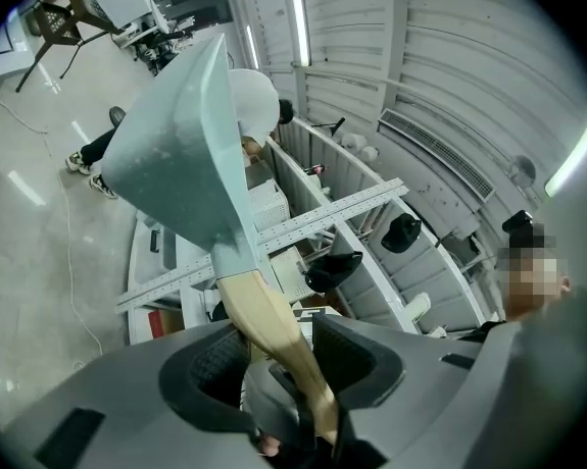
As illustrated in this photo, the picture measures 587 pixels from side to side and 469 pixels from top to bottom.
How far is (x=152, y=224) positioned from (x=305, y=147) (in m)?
1.651

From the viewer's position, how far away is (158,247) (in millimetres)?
741

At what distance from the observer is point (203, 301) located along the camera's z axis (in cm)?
71.7

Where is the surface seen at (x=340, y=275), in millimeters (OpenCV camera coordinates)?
(188, 163, 592)

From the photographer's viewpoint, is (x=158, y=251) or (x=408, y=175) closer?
(x=158, y=251)

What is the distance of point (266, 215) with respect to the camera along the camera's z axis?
2.957 feet

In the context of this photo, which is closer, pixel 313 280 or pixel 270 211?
pixel 313 280

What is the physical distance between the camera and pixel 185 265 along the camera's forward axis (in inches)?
27.22

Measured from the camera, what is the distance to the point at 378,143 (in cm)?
162.0

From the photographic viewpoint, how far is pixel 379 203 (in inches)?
33.77

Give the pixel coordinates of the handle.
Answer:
(274, 325)

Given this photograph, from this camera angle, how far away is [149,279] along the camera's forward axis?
2.238 feet

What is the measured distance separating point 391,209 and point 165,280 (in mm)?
1436

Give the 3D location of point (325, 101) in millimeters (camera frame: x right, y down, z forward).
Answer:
(616, -2440, 2334)

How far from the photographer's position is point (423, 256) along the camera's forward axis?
838 millimetres

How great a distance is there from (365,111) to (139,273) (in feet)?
9.960

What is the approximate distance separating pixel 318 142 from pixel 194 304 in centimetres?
162.1

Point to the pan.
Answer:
[179,141]

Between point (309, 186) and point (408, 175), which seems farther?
point (408, 175)
